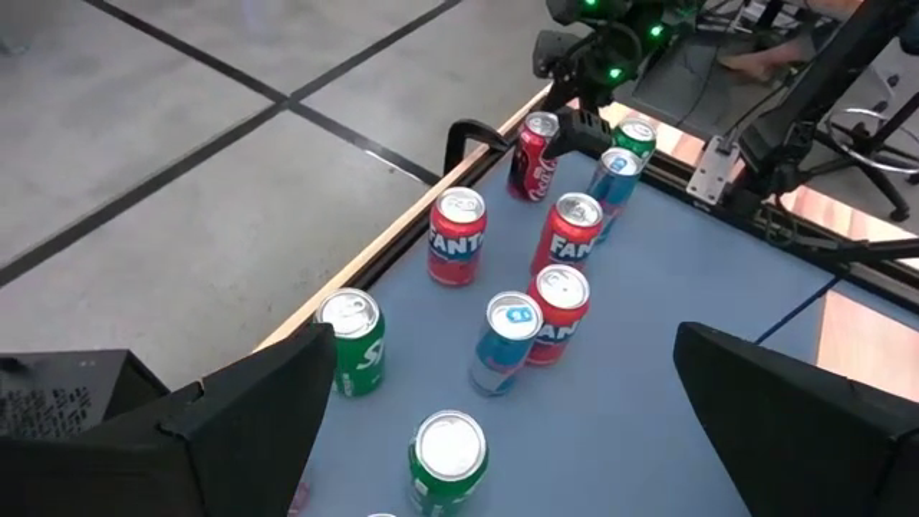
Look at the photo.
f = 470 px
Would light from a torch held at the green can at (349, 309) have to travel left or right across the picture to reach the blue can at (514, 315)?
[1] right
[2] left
1
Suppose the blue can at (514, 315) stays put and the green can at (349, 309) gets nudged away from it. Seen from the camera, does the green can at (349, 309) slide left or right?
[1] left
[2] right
1
